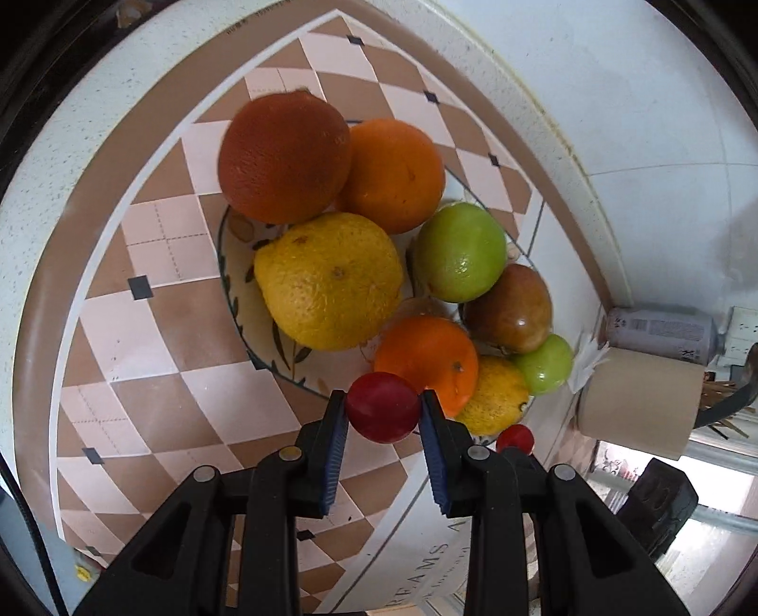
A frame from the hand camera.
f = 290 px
Seen through the back of a slide of this image, which side holds the brownish pomegranate at (509, 308), left or right?
1: right
2: left
-> 2
If the big yellow citrus at (329, 280) were knocked directly away from the small green apple at (544, 365), would it slide toward the right or left edge of the picture?
1: left
2: right
-> 1
Suppose a depth sensor's output is colored so far things are bright and near things are dark. Which of the big yellow citrus at (329, 280) or the lemon at (498, 398) shows up brighter?
1: the lemon
2: the big yellow citrus
-> 1
With columns numbered from the left edge, is the column shift that would bring the lemon at (498, 398) to the centre negative or positive?
1: negative
2: positive
-> 1
To check whether a tray fits between them, you run a ruler from the small red fruit at (383, 406) toward the small green apple at (544, 365). Which way in the picture does it point, left or right?
1: right
2: left
-> 1
